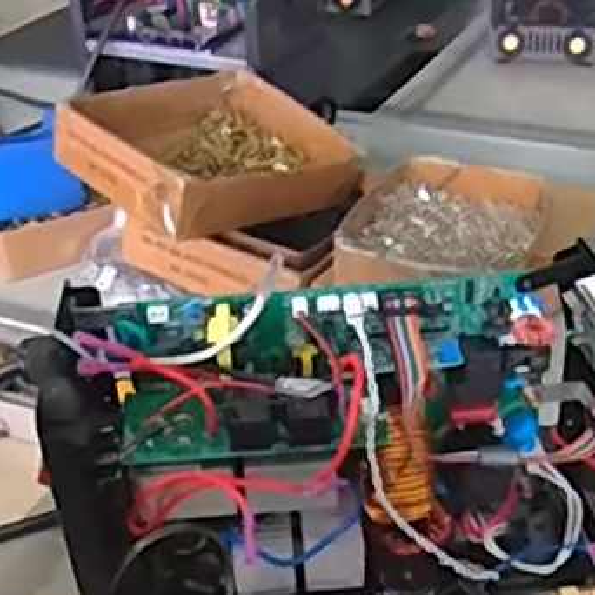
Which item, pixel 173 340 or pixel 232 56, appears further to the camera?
pixel 232 56

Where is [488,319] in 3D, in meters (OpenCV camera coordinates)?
(0.103, 0.012, 0.557)

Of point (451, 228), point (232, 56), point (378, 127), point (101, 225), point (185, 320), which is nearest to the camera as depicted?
point (185, 320)

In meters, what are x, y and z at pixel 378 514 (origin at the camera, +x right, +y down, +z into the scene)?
(0.043, 0.116, 0.555)

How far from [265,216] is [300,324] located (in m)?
0.375

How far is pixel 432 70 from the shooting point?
4.589 feet

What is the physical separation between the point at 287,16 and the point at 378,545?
2.199ft

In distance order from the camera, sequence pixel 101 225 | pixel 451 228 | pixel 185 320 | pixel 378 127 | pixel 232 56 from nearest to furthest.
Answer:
pixel 185 320 < pixel 451 228 < pixel 101 225 < pixel 232 56 < pixel 378 127

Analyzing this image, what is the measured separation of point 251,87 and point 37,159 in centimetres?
22.1

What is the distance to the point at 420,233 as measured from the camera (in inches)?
33.65

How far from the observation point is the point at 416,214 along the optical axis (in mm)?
877

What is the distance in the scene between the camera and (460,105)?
1.319 meters

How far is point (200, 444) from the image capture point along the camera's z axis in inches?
20.23

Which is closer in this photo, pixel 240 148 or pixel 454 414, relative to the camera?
pixel 454 414

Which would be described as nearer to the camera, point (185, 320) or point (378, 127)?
point (185, 320)

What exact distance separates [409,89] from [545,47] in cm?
19.5

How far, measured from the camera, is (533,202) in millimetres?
882

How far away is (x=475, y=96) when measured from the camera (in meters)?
1.341

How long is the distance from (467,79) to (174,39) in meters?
0.444

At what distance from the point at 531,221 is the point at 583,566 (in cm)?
36.9

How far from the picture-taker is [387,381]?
0.534 metres

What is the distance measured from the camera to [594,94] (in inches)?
52.78

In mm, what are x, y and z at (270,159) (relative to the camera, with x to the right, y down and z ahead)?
(-25, -130, 978)
